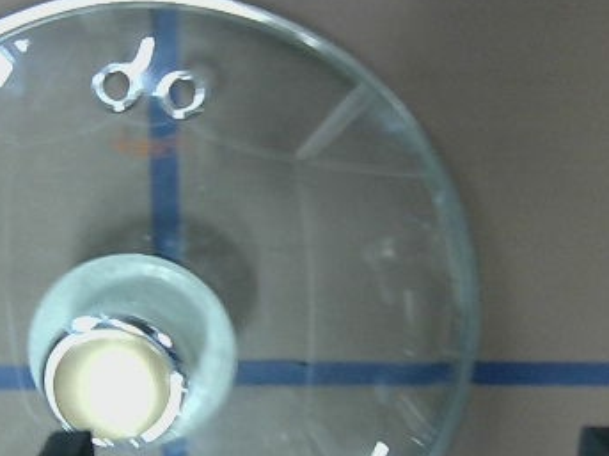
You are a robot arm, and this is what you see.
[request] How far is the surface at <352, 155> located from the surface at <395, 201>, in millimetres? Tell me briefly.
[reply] 22 millimetres
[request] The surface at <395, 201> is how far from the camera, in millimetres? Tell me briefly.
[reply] Depth: 296 millimetres.
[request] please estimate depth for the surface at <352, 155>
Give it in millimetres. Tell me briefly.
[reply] About 292 millimetres from the camera.
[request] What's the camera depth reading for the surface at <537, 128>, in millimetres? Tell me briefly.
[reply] Roughly 290 millimetres from the viewpoint.
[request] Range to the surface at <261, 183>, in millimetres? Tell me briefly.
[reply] About 294 millimetres.
